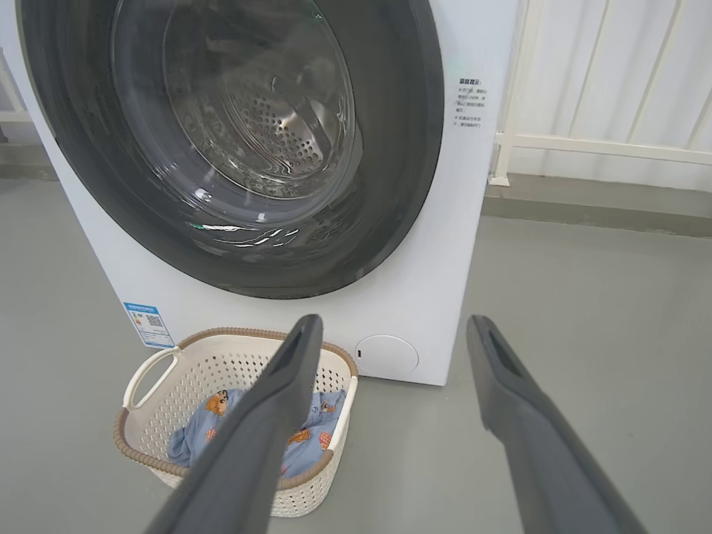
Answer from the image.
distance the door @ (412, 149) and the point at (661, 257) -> About 100.2 cm.
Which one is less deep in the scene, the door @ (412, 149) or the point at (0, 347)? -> Pretty sure it's the door @ (412, 149).
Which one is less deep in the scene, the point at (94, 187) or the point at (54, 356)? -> The point at (94, 187) is the nearer one.
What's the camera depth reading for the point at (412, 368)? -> Somewhere near 59.9 cm.
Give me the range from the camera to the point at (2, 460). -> That's 55.8 cm.
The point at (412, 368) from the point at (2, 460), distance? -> Straight line: 63.8 cm.
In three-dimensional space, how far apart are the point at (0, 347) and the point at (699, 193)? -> 200.0 cm
